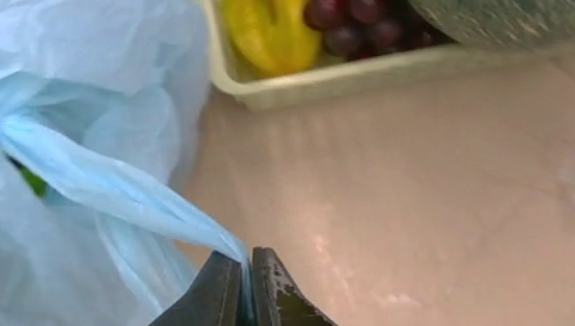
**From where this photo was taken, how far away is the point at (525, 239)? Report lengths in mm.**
385

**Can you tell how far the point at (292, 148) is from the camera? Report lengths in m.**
0.396

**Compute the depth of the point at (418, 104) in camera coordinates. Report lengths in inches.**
15.8

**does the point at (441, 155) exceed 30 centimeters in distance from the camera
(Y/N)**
Y.

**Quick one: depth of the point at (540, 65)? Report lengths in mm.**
403

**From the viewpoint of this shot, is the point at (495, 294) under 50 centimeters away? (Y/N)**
Y.

